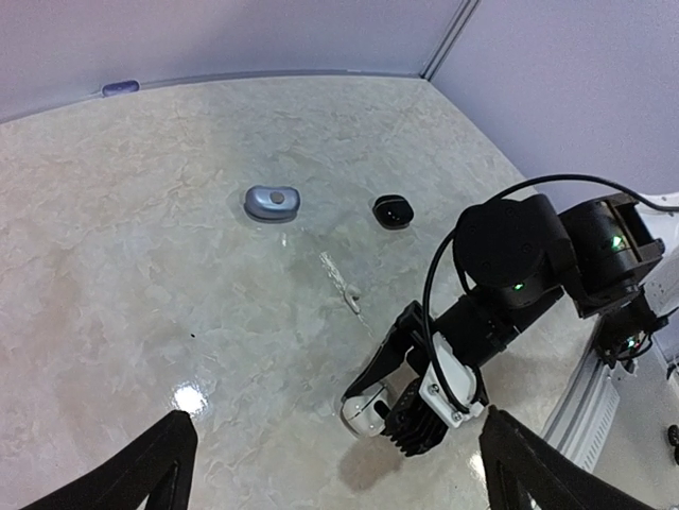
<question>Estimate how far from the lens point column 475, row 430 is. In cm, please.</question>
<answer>34.8</answer>
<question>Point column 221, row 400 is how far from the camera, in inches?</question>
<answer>11.0</answer>
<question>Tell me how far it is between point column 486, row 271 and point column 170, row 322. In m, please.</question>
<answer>0.264</answer>
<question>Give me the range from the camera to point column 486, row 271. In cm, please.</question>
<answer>20.2</answer>
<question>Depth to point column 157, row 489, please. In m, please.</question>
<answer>0.075</answer>
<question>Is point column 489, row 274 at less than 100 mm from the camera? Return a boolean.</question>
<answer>false</answer>
